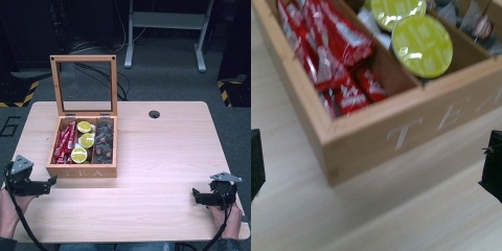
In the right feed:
the red sachets at 330,47 z-depth - 0.173 m
the spot at 285,17 z distance from camera - 0.190 m
the red sachets at 330,47 / the box at 340,141 distance - 0.080 m
the box at 340,141 distance from lens - 0.137 m
camera depth of the spot at 368,69 - 0.203 m
camera range to the spot at 456,189 - 0.200 m
farther of the spot at 330,136 and the spot at 401,116 - the spot at 401,116
